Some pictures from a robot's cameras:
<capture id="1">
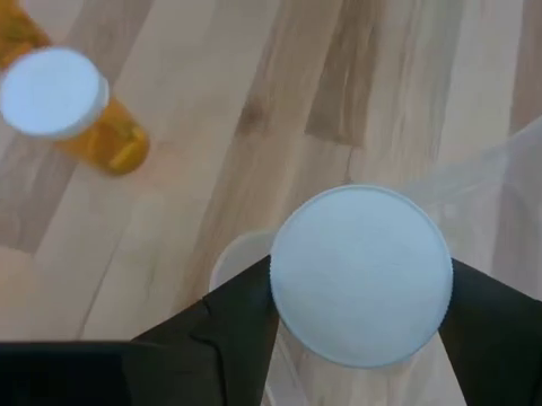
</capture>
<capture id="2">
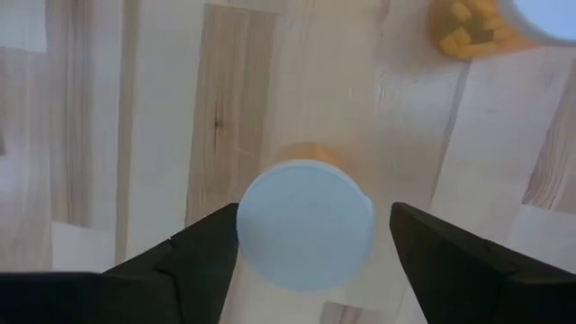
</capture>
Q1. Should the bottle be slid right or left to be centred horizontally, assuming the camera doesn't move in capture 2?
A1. left

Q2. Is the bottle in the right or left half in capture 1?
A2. left

